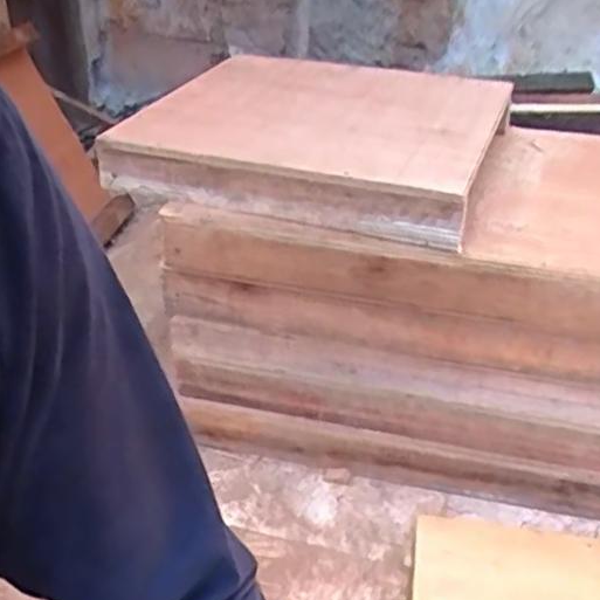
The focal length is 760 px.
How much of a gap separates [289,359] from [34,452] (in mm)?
730

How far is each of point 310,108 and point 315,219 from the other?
0.23 metres

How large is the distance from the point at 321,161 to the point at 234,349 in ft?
0.91

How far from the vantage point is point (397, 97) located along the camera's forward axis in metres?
1.08

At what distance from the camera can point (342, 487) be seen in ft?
3.40

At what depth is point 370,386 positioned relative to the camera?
0.98m

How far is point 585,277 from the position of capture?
80.6 centimetres

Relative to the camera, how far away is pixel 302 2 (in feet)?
6.88

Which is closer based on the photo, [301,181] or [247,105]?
[301,181]

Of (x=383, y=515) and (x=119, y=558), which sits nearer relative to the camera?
(x=119, y=558)

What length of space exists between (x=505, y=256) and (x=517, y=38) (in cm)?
146.7

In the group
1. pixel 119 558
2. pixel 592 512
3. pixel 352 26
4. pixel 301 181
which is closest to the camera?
pixel 119 558

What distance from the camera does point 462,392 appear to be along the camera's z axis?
0.94 meters

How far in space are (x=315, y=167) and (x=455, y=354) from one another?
0.28 meters

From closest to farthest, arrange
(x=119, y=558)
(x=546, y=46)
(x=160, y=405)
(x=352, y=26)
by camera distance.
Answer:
(x=119, y=558) → (x=160, y=405) → (x=546, y=46) → (x=352, y=26)

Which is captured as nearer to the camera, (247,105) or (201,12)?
(247,105)

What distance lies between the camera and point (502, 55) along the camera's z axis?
2.12 metres

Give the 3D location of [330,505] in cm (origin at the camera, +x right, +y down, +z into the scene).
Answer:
(4.1, 27.5, 101.2)

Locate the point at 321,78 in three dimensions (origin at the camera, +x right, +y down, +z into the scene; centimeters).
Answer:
(3.2, -33.5, 116.2)

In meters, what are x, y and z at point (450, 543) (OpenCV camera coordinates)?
(0.174, 0.281, 0.869)

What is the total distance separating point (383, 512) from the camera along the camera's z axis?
1.01 meters

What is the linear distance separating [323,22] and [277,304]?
1.52m

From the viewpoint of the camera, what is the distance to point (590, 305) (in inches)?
32.26
